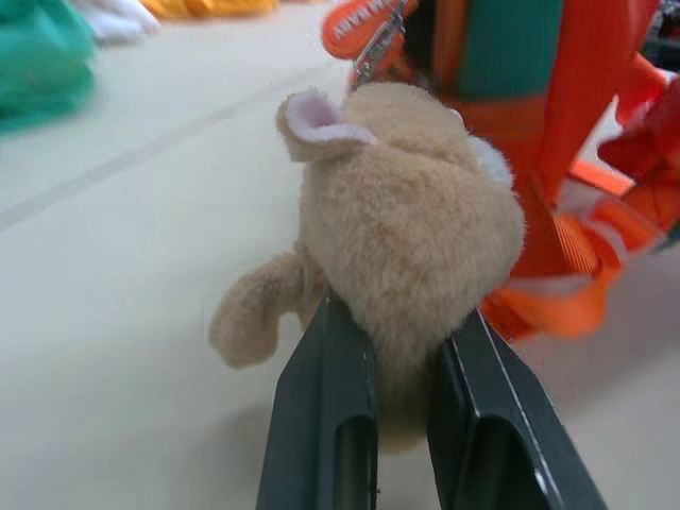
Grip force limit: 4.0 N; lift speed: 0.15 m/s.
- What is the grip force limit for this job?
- The grip force limit is 4.0 N.
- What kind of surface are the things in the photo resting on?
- They are on a plain, pale surface that looks white or light grey.
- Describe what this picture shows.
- A dark two-fingered gripper is around a small tan plush toy above a pale surface, with a red-orange bag-like item behind it and green, white and yellow items blurred in the background.
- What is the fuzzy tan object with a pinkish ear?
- It is a small plush toy animal.
- How far does the point at [414, 233] lie from the point of view of this shot? Report lengths in inches.
- The point at [414, 233] has a depth from the camera of 2.7 inches.
